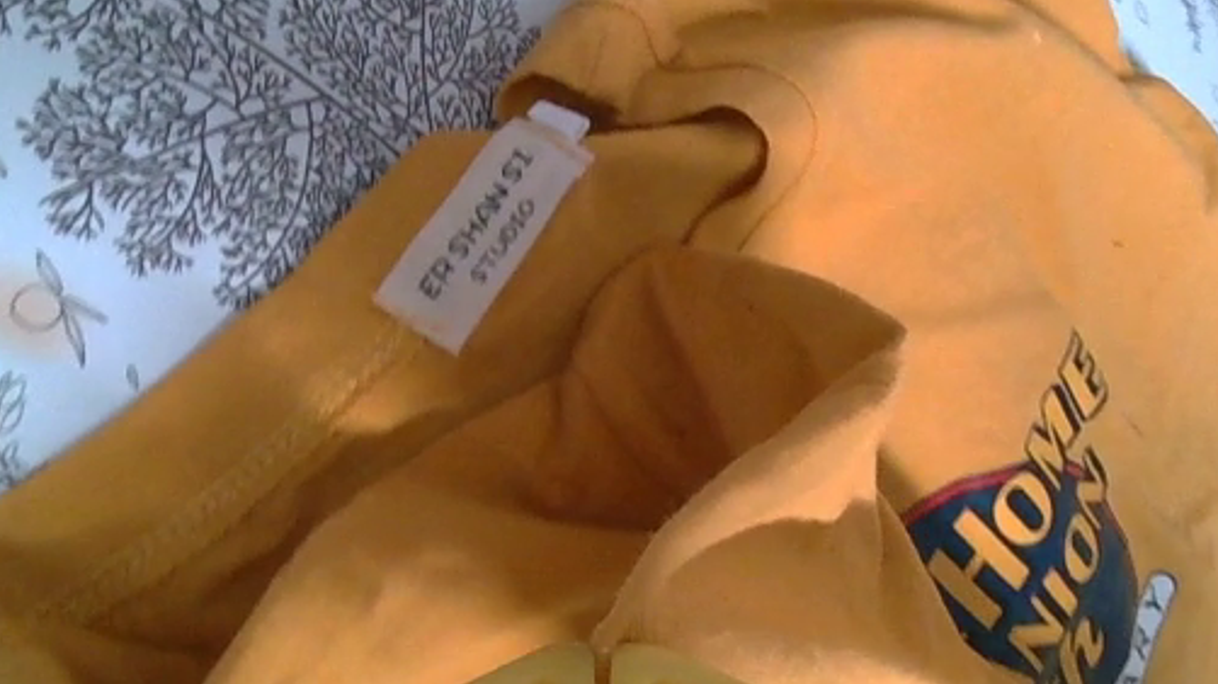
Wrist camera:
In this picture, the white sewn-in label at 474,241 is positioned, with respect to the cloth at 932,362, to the left.
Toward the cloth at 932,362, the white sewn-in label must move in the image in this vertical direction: down.
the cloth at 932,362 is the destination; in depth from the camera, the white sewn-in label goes farther
